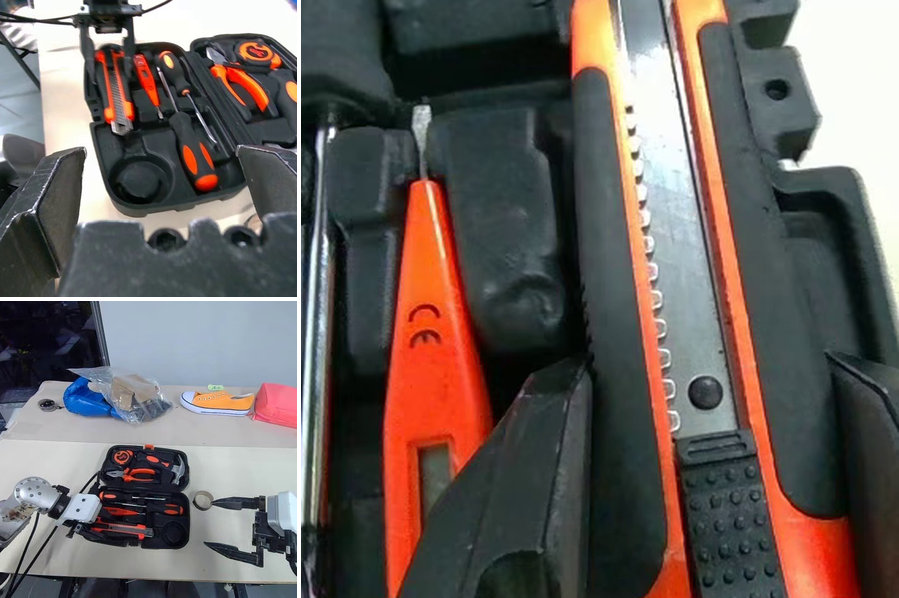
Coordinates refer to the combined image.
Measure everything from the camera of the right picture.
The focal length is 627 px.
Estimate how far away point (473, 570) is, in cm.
6.0
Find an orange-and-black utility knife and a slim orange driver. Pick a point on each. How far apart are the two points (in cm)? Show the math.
Orange-and-black utility knife: at (674, 325), depth ≈ 9.9 cm
Slim orange driver: at (433, 386), depth ≈ 9.8 cm
Gap across the image ≈ 3.9 cm
Depth gap = 9.9 - 9.8 = 0.1 cm
Distance = sqrt(gap across the image^2 + depth gap^2) = sqrt(3.9^2 + 0.1^2) = 3.9 cm
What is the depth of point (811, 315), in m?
0.105
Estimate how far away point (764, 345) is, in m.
0.095
